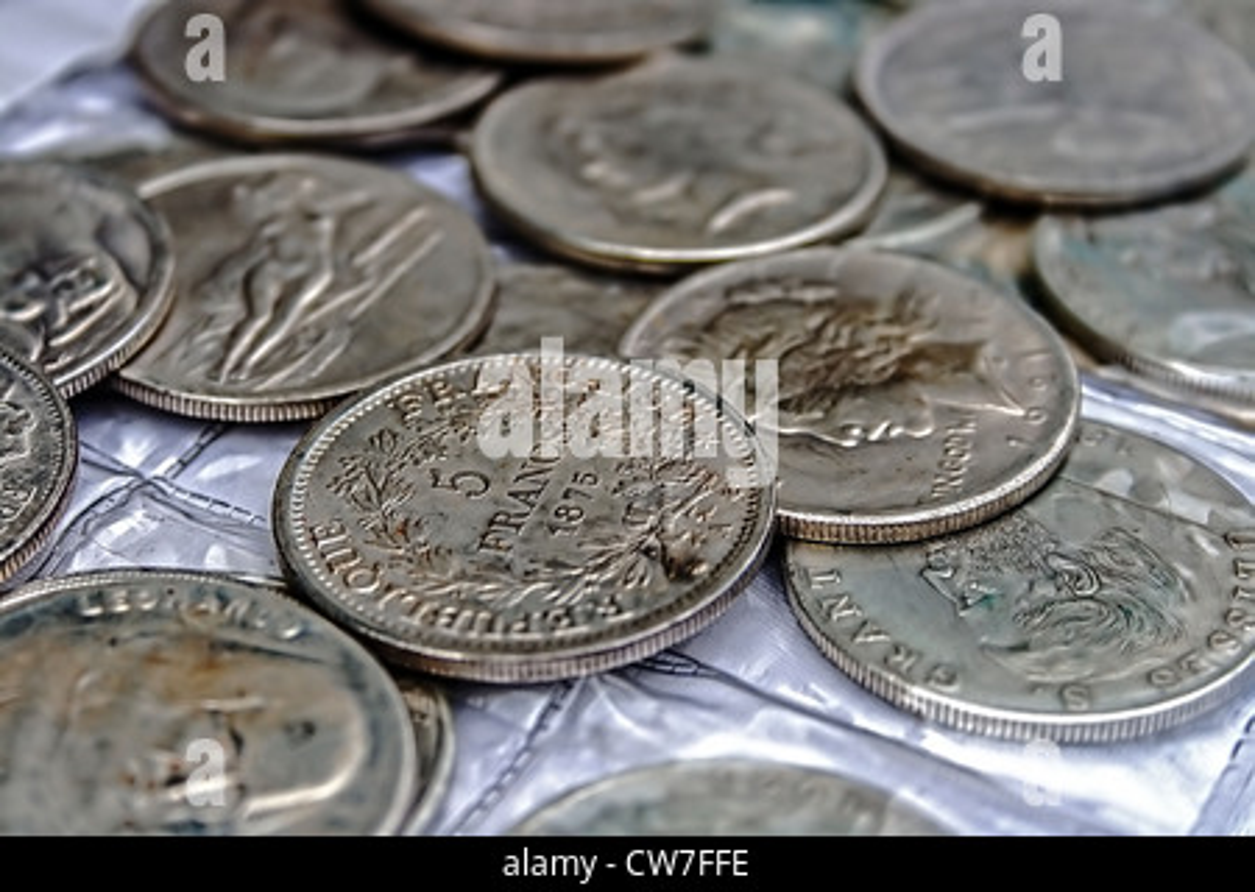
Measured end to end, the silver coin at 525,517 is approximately 1.5 inches.
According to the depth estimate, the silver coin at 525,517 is 7.6 inches from the camera.
